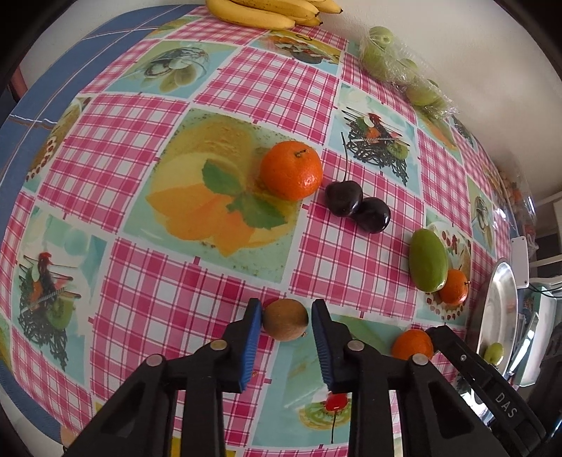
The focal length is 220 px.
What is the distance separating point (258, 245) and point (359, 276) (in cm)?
7.8

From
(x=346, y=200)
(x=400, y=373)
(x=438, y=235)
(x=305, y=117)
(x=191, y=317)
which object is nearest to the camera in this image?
(x=400, y=373)

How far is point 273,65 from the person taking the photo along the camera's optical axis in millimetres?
174

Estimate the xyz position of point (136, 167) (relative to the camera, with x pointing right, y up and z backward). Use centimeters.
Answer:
(-10.9, 5.9, -12.3)

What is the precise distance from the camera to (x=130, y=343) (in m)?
0.10

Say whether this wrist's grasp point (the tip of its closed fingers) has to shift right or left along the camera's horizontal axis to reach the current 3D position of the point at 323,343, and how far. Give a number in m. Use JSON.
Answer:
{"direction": "right", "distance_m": 0.017}

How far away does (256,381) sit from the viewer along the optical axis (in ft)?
0.39

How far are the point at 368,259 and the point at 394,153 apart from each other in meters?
0.13

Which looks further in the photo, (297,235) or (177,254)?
(297,235)

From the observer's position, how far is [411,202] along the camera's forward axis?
7.32 inches

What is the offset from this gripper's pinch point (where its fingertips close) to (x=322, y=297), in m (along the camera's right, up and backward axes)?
(0.026, 0.001, -0.013)

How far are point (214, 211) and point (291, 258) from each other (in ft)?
0.20

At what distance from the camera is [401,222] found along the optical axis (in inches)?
6.99

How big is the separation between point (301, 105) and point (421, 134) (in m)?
0.18

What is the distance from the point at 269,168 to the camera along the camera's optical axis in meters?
0.12

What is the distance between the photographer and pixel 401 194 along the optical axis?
184mm

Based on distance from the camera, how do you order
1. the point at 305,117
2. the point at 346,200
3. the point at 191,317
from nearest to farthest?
the point at 191,317, the point at 346,200, the point at 305,117

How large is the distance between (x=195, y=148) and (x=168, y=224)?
0.198ft

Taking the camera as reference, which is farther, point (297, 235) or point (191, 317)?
point (297, 235)

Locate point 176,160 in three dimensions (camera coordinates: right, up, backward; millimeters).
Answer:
(-78, 63, -132)

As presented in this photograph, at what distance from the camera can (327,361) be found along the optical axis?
7.7cm

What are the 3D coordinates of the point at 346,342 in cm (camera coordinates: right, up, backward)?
(2.6, -4.0, -8.3)

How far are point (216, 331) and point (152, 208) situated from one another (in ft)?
0.30

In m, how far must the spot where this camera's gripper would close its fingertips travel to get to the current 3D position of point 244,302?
0.03

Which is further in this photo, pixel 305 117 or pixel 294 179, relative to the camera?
pixel 305 117

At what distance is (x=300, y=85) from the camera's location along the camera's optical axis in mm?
177

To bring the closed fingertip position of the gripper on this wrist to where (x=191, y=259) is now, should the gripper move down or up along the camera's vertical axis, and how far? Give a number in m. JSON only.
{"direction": "up", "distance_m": 0.028}
